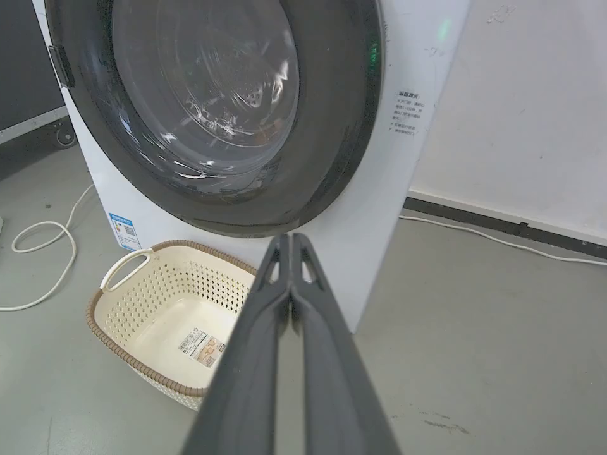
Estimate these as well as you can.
Question: Work out how far the surface at column 313, row 167 is from the camera's viewpoint. Give it in cm. Leave out the unit.
Answer: 39.6

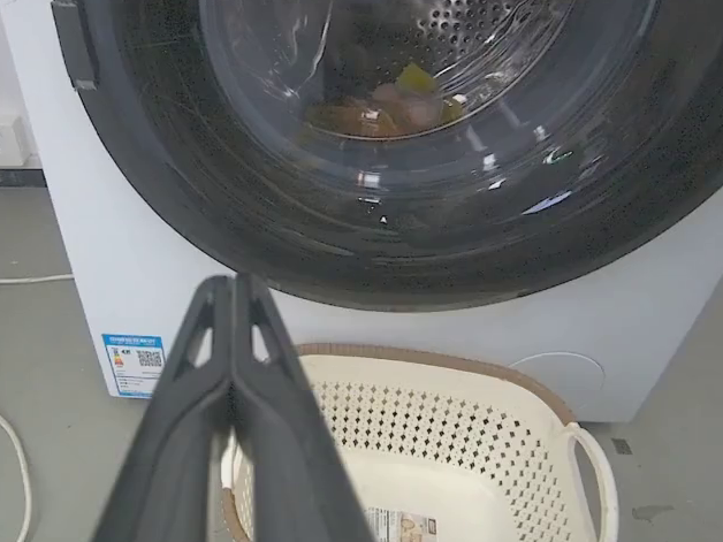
Question: Work out how far the surface at column 606, row 85 is from the camera's viewpoint. Give it in cm. Leave out the unit.
Answer: 45.2

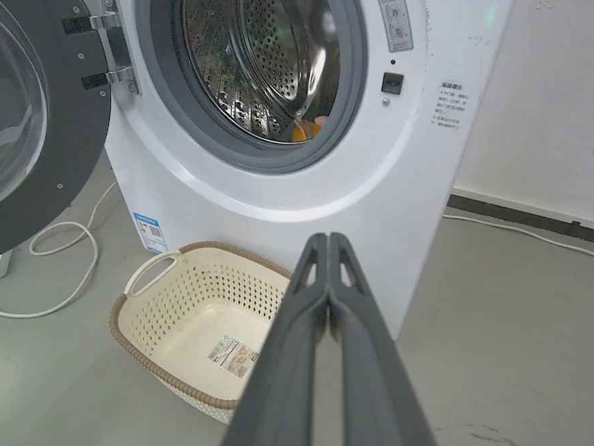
Question: Work out how far the washing machine near column 268, row 206 is from the camera's viewpoint. Give it in cm. Leave out the unit.
Answer: 57.6

